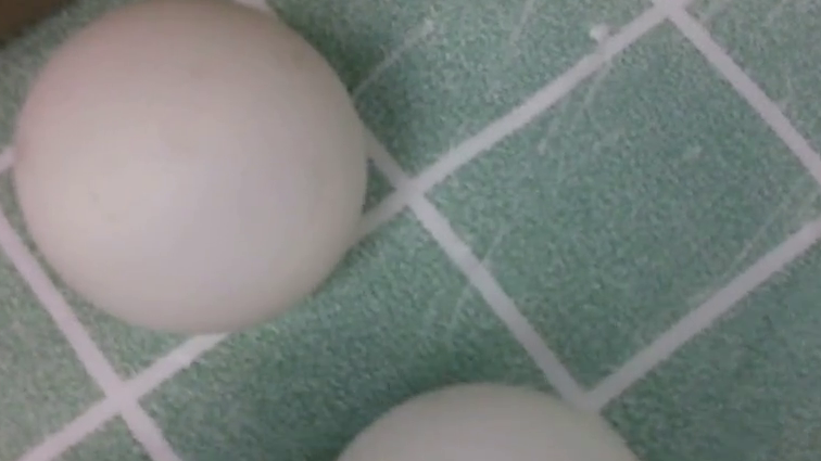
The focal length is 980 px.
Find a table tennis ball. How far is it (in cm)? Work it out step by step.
Location: (191, 162)
Endpoints: (15, 164), (365, 164)
Size in pixels = 365 - 15 = 350 px
Actual size: about 4.0 cm
Distance = focal length * actual size / size in pixels = 980 * 4.0 / 350 = 11.2 cm
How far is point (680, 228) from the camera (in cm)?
14.1
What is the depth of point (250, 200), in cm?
10.8
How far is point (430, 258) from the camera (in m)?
0.139
